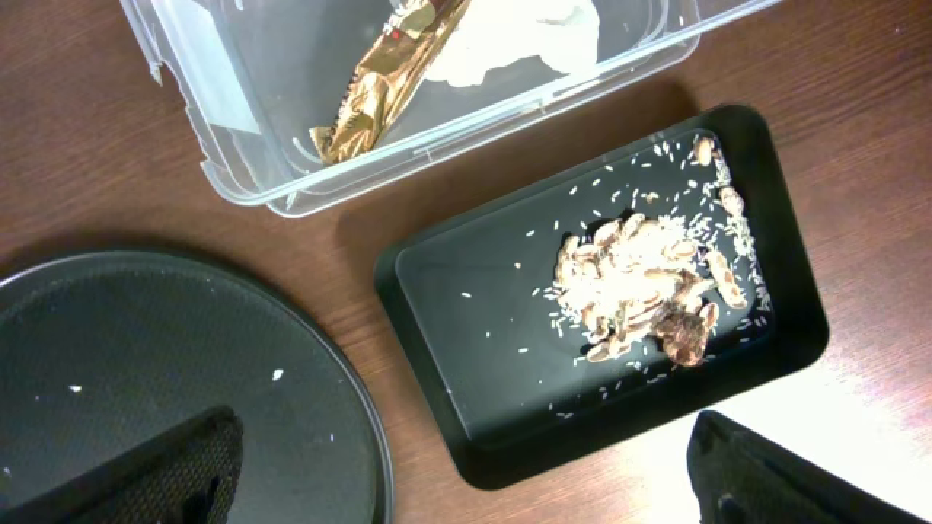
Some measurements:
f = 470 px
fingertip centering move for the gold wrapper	left by 42mm, up by 60mm
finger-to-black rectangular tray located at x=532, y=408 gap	279mm
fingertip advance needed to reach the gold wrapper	234mm
